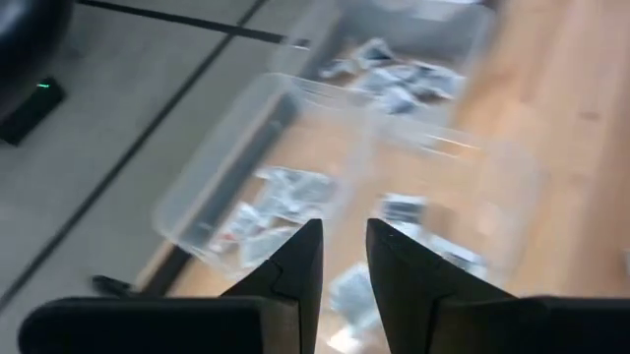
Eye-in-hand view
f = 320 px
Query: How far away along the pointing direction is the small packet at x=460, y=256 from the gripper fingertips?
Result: about 13.8 cm
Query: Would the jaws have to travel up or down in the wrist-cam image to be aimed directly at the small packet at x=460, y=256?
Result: down
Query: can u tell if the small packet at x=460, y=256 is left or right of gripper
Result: right
